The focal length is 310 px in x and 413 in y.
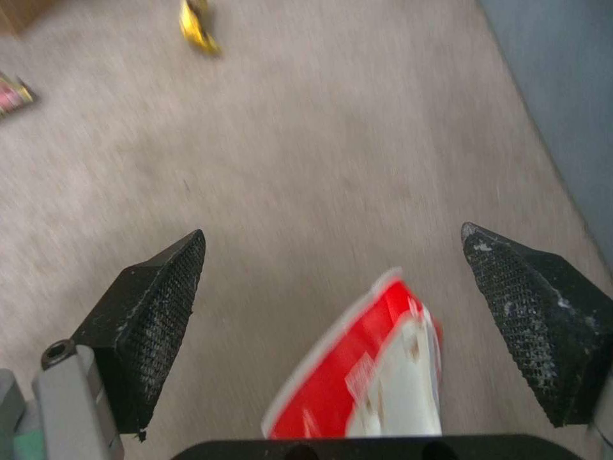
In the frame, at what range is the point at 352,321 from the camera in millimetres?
273

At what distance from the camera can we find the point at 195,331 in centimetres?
29.9

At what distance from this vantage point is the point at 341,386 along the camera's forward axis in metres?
0.247

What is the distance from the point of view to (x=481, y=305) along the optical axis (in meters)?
0.296

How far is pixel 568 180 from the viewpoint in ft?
1.144

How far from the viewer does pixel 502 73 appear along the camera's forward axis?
46.2cm

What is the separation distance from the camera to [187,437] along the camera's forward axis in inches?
10.06
